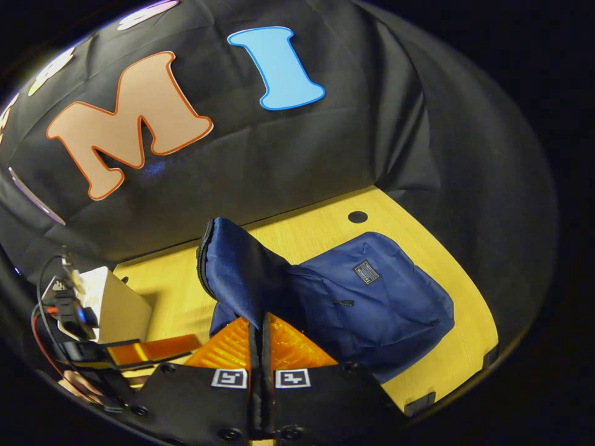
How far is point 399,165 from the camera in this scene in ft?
1.702

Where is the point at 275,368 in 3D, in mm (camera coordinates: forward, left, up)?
(71, 6, -79)

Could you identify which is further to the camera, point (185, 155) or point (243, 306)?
point (185, 155)

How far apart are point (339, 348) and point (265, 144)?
0.426 meters

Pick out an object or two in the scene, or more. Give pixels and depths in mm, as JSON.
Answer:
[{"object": "table", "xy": [423, 248], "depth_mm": 364}]

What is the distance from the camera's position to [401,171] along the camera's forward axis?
1.743 feet

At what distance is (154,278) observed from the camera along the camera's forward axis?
0.419m

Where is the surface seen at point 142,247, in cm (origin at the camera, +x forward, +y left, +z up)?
(43.5, 43.9, -7.9)

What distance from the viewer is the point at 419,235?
395mm

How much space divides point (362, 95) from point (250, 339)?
1.760 ft

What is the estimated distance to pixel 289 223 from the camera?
1.711 feet

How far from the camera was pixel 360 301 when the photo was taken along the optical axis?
272 mm

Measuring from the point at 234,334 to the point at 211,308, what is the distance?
0.307 m

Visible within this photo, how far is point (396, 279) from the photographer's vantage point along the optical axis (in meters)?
0.286

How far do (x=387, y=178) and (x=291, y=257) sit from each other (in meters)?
0.396

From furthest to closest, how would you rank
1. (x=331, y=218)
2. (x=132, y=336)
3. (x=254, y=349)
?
1. (x=331, y=218)
2. (x=132, y=336)
3. (x=254, y=349)

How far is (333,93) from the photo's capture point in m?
0.343

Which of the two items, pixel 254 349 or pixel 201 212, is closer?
pixel 254 349
